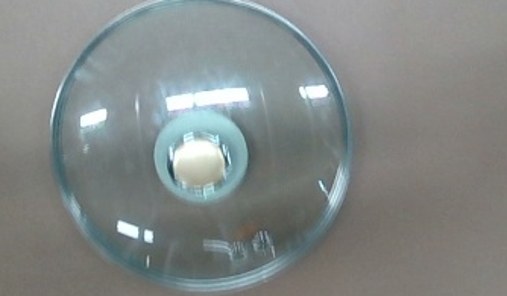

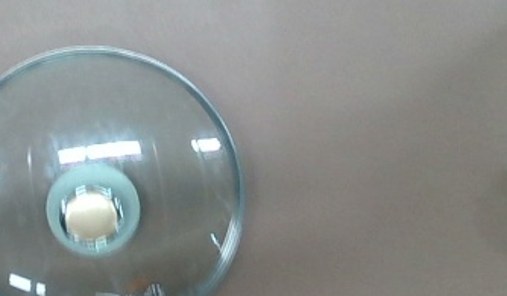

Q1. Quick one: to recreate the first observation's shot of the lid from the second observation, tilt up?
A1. no

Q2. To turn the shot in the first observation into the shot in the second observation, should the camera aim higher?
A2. yes

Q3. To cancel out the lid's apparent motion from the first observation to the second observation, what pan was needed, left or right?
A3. left

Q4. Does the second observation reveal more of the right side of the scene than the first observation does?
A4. yes

